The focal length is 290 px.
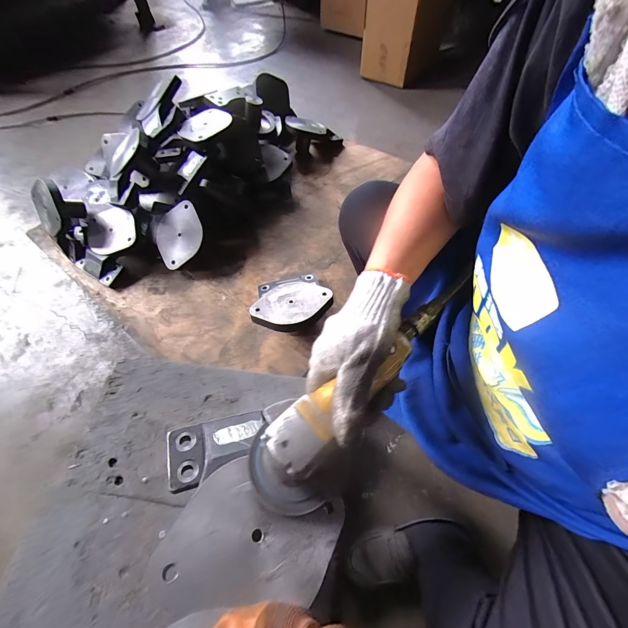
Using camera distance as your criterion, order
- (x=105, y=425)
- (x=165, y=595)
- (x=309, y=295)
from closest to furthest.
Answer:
(x=165, y=595) → (x=105, y=425) → (x=309, y=295)

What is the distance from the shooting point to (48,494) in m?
0.361

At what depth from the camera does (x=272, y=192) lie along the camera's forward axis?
867mm

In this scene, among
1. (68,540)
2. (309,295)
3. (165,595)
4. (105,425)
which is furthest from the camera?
(309,295)

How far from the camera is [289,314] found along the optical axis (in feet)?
1.869

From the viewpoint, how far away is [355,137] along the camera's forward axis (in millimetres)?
1571

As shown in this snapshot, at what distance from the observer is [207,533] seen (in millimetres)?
254

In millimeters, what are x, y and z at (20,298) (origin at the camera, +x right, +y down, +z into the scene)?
(-938, -48, 925)

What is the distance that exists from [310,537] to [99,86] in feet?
8.061

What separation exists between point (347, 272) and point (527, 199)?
573 millimetres

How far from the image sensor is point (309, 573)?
249mm

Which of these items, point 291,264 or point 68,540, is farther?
point 291,264

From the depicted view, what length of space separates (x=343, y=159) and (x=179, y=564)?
1.102 metres

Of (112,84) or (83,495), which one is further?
(112,84)

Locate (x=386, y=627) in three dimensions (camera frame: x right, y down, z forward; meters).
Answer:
(0.124, 0.534, 0.493)

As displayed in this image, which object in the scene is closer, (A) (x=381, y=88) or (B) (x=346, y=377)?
(B) (x=346, y=377)

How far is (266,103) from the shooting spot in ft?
3.431

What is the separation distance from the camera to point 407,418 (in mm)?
393

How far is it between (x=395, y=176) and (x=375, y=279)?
0.813m

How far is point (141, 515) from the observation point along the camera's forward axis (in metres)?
0.342

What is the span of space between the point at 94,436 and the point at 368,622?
545 mm

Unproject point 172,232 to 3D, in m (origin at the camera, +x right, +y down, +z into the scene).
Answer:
(-0.359, -0.206, 0.734)

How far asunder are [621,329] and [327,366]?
18.7cm
